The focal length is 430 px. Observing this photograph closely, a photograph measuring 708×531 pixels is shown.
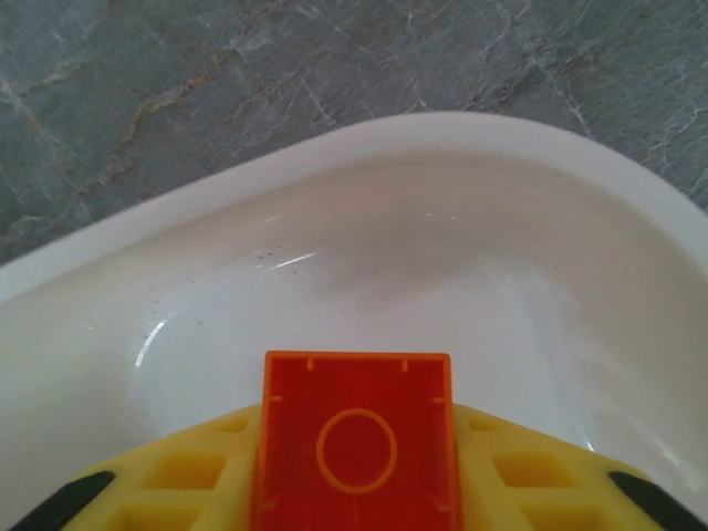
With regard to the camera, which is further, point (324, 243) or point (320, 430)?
point (324, 243)

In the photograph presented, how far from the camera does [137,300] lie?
12.9cm

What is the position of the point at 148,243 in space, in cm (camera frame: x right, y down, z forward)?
(-6.4, -0.6, 13.2)

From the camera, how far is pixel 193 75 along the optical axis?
0.424 ft

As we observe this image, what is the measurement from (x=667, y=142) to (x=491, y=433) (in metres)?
0.09

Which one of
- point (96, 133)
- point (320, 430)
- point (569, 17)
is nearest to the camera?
point (320, 430)

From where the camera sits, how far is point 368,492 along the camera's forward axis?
76 millimetres

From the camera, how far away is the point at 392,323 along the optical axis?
12.6cm

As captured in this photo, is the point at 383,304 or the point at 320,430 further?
the point at 383,304

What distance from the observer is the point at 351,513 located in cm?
7.5

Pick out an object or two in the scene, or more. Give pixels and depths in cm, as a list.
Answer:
- held orange brick (355, 441): 7.8 cm

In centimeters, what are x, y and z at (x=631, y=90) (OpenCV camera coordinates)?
(7.2, -4.5, 11.2)

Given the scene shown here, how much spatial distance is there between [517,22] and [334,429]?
0.11 m

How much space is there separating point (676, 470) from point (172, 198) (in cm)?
16.9

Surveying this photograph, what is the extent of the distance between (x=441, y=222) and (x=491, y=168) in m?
0.02

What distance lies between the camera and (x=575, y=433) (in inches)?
4.81

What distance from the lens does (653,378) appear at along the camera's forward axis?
4.72 inches

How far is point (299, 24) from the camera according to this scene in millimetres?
123
